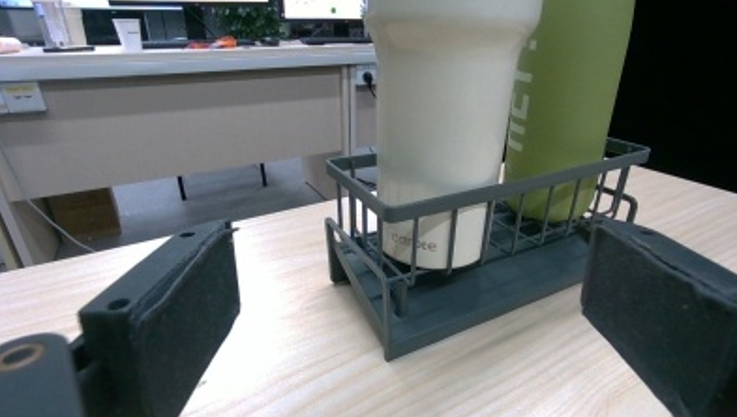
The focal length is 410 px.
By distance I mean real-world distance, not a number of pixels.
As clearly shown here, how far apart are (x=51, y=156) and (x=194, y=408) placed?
1386 mm

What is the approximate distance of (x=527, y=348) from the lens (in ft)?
0.846

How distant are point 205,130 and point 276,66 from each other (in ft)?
1.110

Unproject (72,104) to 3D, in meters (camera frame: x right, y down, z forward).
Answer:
(-0.891, -0.313, 1.235)

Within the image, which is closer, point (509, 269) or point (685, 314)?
point (685, 314)

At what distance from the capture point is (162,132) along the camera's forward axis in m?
1.385

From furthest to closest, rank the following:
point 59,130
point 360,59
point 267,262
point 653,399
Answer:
point 360,59 > point 59,130 > point 267,262 > point 653,399

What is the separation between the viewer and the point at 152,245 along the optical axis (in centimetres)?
38.5

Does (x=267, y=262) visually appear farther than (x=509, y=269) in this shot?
Yes

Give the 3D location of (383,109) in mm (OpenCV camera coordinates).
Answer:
(9, -56, 233)

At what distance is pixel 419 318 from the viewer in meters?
0.262

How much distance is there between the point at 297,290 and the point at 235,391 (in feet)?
0.326

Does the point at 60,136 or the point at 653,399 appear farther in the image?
the point at 60,136

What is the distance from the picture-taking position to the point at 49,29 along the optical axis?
1.352 m

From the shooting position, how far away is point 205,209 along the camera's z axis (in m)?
1.977

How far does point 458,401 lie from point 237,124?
1438 millimetres

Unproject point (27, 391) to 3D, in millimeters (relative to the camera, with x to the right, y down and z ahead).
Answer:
(-41, 22, 50)

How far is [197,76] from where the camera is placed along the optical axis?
1369 mm

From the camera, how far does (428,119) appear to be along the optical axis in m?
0.217

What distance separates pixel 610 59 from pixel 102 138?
1.456 metres

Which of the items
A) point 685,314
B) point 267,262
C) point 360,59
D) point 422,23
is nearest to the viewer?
point 685,314

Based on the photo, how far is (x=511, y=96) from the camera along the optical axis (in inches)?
8.98

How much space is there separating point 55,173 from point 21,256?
295 millimetres
